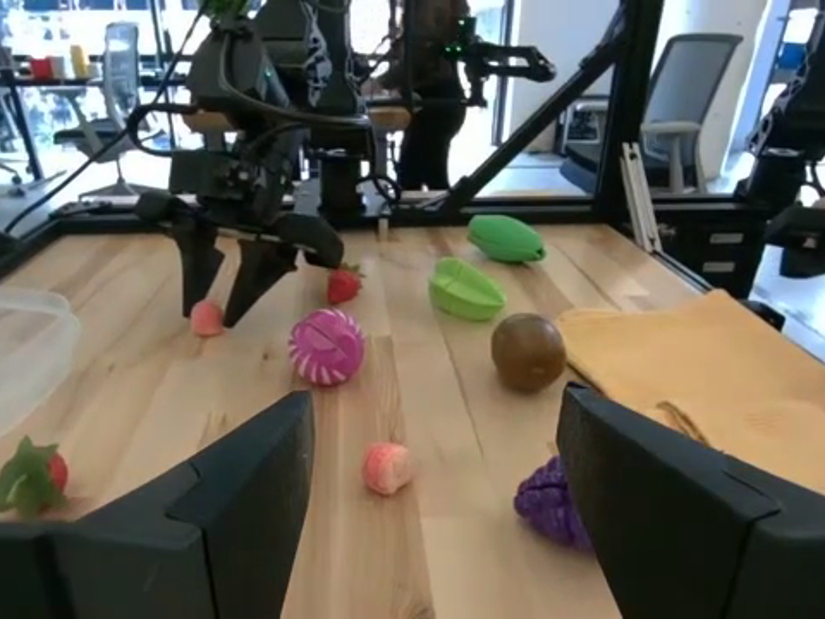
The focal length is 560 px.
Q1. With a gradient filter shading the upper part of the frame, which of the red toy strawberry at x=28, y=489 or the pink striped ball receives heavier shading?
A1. The pink striped ball.

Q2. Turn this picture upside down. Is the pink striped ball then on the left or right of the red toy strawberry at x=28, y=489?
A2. Left.

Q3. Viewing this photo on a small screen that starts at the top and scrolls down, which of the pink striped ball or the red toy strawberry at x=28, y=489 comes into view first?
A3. The pink striped ball.

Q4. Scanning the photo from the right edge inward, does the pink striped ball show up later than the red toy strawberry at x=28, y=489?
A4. No.

